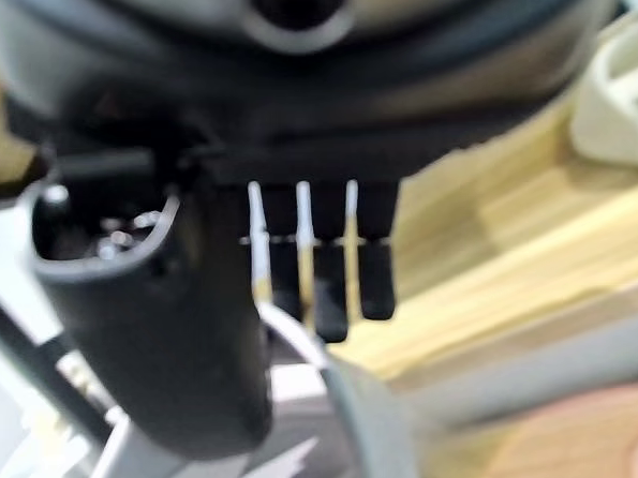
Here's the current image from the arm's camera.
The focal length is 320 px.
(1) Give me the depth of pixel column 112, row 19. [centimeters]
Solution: Approximately 3.7 centimeters
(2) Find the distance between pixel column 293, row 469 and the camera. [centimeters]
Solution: Approximately 10.8 centimeters
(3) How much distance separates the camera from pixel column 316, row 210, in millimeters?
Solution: Approximately 126 millimeters
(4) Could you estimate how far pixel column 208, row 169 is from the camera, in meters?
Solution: Approximately 0.061 meters
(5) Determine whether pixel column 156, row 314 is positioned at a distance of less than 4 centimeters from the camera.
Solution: No
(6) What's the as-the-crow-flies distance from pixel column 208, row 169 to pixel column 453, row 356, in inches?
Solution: Approximately 6.6 inches
